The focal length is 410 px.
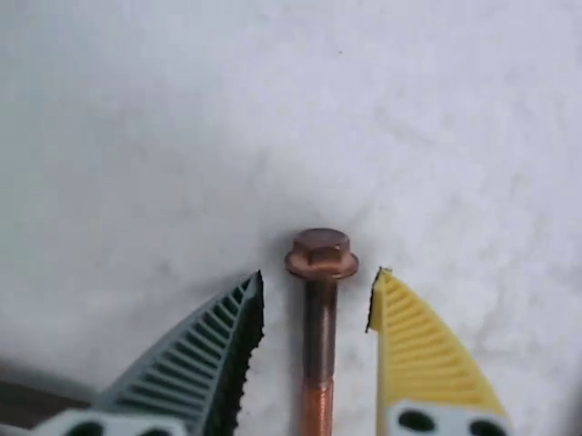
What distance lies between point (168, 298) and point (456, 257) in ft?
0.307

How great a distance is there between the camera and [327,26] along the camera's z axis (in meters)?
0.121

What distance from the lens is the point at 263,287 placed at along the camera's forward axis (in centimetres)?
12.5

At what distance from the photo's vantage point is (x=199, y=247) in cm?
12.6

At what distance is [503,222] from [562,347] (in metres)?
0.054

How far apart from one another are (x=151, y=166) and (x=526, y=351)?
141 mm

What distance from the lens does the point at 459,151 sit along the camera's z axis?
131 mm

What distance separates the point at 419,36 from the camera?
12.4 cm

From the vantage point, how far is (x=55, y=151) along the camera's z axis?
11.6cm

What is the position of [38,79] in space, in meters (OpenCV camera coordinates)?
(-0.070, -0.039, 0.113)

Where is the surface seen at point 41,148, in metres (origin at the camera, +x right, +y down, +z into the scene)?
(-0.070, -0.020, 0.115)

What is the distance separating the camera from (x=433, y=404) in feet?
0.270

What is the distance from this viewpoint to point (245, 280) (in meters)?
0.120

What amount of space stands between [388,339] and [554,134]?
0.089 meters

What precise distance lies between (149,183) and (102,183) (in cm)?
1.3

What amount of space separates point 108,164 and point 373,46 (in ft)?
0.279

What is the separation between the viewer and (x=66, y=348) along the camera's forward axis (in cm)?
12.6

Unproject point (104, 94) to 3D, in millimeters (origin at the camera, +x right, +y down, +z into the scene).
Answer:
(-53, -36, 116)
